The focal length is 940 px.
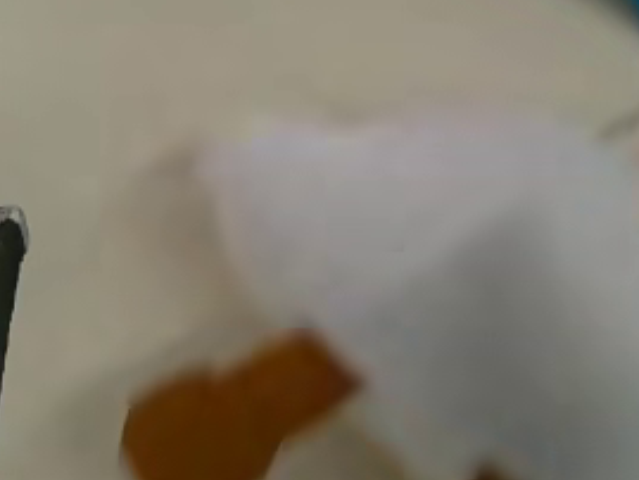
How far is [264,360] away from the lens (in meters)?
0.130

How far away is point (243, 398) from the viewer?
0.126 meters

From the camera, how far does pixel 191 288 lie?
14.4cm

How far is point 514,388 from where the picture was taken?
0.403 ft
